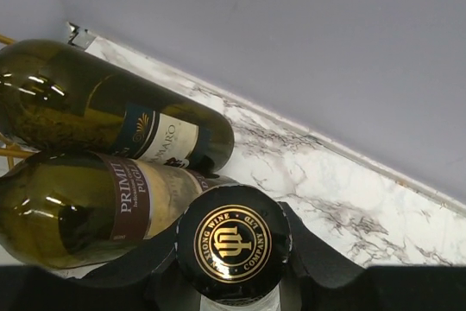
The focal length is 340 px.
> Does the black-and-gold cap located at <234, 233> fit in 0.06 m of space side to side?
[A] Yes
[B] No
[A] Yes
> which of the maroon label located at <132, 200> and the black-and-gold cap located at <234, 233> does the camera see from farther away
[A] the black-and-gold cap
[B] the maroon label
[B] the maroon label
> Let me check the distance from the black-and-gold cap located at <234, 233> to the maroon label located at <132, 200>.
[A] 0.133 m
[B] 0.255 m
[A] 0.133 m
